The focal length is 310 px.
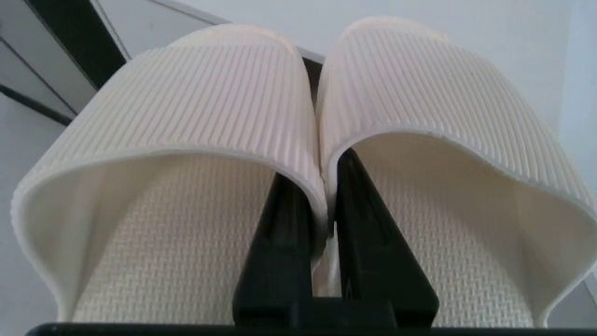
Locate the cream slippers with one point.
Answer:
(201,111)

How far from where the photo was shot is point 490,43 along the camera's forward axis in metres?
0.40

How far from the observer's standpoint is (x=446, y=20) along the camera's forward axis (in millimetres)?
387

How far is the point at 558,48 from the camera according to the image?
16.04 inches

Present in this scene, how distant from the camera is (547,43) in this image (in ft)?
1.34

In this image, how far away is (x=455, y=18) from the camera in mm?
391

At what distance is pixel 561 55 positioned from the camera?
16.10 inches
